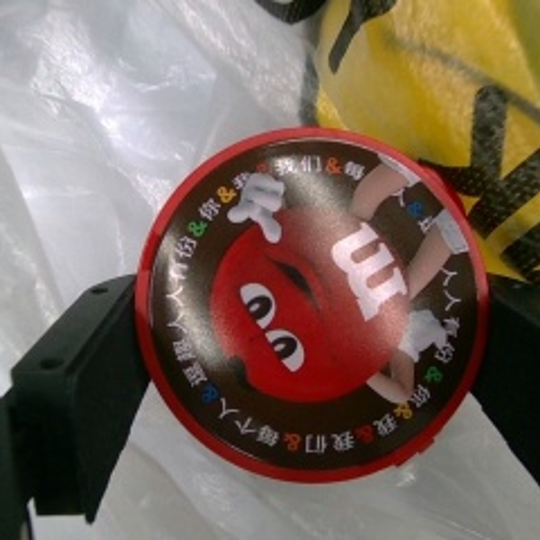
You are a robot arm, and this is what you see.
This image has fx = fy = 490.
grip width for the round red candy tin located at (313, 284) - 2.3 inches
